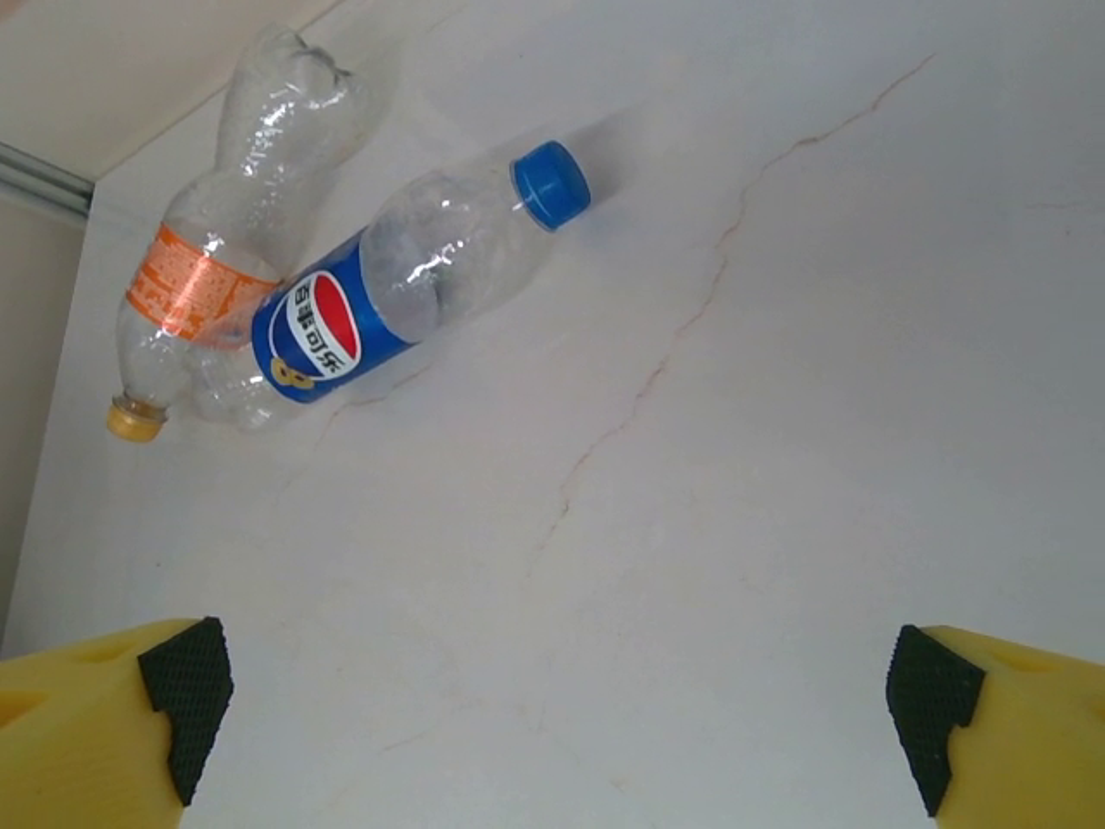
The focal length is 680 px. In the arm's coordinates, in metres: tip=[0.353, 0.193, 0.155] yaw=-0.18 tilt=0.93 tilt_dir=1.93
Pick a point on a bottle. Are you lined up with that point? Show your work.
Bottle: at (461, 237)
Going straight down, the gripper lands at: (816, 638)
Gap right in the picture ≈ -0.117 m
Gap up in the picture ≈ 0.157 m
Picture right, in the arm's axes = (cos(yaw), sin(yaw)) = (cos(-0.18), sin(-0.18)) = (0.984, -0.179)
Picture up, in the arm's axes = (-sin(yaw), cos(yaw)) = (0.179, 0.984)
Move = gap right × picture right + gap up × picture up = -0.117 × (0.984, -0.179) + 0.157 × (0.179, 0.984) = (-0.087, 0.175) m
New position = tip + move = (0.353, 0.193) + (-0.087, 0.175) = (0.266, 0.368) m
Distance to move = √((-0.087)² + 0.175²) = 0.195 m
Lined up (within 0.02 m)? 0.195 ≥ 0.02, so no
